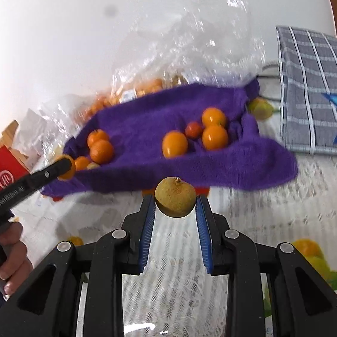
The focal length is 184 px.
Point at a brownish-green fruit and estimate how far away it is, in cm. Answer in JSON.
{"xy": [175, 197], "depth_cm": 11.1}
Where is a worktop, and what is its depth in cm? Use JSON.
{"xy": [275, 217], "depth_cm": 13.6}
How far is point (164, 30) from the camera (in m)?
0.398
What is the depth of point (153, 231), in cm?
17.2
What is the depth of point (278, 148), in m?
0.158
